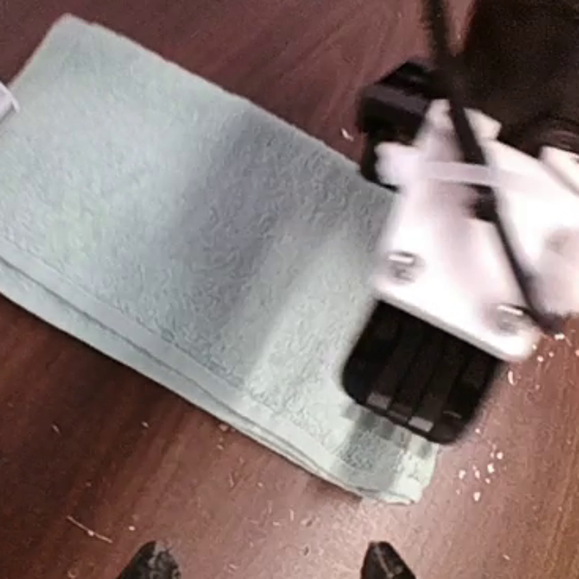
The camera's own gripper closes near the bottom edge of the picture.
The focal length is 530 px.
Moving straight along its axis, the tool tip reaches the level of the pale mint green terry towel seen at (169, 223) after 14.8 cm.
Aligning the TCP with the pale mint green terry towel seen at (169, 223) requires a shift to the left.
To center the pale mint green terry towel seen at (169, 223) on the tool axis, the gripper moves 4.1 cm left and 2.4 cm up.
